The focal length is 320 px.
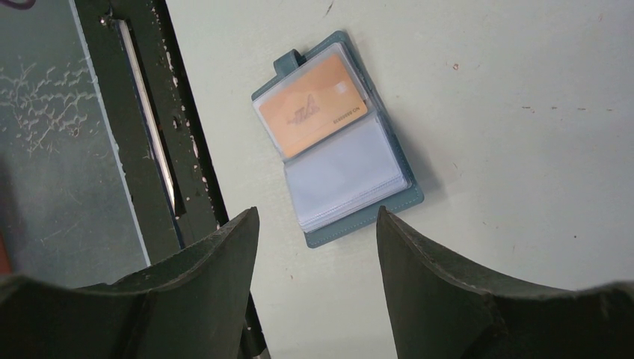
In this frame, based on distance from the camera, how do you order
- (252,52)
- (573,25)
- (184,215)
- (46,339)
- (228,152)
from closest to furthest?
(46,339), (573,25), (252,52), (228,152), (184,215)

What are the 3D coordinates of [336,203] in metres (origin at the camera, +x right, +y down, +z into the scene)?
(0.013, 0.018, 0.253)

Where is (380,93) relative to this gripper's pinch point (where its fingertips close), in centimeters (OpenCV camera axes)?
(5.1, -8.7, 11.4)

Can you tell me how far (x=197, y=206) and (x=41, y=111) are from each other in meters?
0.299

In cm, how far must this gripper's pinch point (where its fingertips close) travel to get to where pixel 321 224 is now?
11.2

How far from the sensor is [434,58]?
24.4 centimetres

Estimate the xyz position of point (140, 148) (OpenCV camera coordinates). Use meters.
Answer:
(-0.210, -0.036, 0.374)

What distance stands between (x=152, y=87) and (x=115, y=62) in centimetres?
6.3

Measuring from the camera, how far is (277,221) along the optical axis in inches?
12.53

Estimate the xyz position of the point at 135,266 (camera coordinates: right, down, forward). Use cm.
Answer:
(-23.4, 11.1, 40.7)

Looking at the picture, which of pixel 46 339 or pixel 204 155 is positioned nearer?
pixel 46 339

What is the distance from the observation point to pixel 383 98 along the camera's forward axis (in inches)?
10.36

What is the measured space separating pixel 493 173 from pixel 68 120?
50.5cm

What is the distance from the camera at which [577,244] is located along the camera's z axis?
0.731 feet

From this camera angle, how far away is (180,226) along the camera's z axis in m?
0.368

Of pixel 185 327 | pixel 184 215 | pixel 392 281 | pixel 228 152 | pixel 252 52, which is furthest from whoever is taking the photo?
pixel 184 215

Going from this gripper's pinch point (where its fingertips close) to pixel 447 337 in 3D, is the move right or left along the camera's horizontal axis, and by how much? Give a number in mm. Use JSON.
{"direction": "right", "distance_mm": 29}

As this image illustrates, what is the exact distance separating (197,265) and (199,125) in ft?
0.961

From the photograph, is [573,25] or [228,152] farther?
[228,152]

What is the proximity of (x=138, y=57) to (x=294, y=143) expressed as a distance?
8.93 inches

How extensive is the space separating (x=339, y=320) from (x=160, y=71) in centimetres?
32.3

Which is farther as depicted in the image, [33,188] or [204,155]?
[33,188]

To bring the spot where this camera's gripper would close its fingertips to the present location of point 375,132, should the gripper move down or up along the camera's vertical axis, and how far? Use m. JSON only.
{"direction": "up", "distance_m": 0.053}

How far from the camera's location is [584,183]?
0.712ft

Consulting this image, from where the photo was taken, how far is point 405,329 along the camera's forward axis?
0.101 meters

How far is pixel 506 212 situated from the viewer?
23.8 centimetres

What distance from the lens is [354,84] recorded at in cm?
26.0
